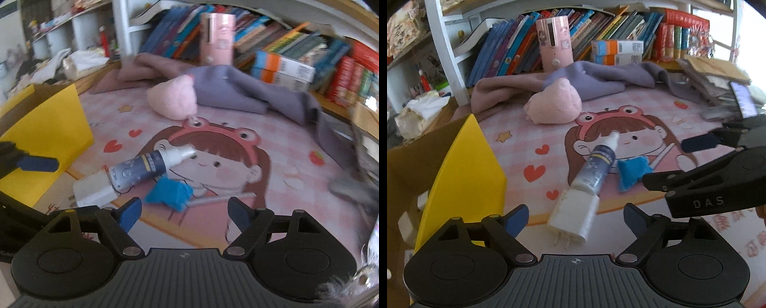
Operator: which one is more distant the surface at column 114, row 57 or the surface at column 173, row 230
Robot: surface at column 114, row 57
Operator: Estimate, in the real 3D scene, the distance from the blue feather brush at column 169, row 192 to the surface at column 277, row 45. I need it in mm. Number only.
Robot: 431
Operator: Give the depth of the blue feather brush at column 169, row 192 relative to the camera. I need it in mm. Number only.
Robot: 194
